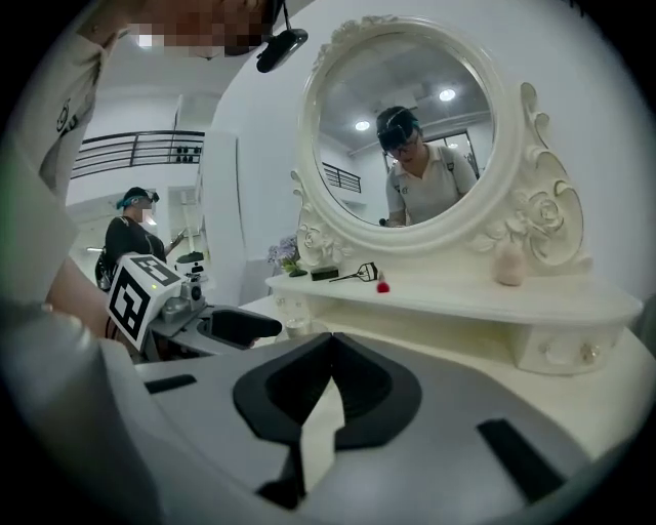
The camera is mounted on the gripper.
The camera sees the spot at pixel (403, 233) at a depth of 26.9 centimeters.
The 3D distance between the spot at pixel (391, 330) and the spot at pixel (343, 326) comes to 9.6 centimeters.
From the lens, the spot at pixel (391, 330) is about 26.6 centimeters away.
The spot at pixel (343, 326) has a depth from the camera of 30.7 centimeters.
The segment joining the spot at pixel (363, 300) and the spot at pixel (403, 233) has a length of 14.6 centimeters.
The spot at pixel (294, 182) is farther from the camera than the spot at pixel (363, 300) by 22.4 centimeters.
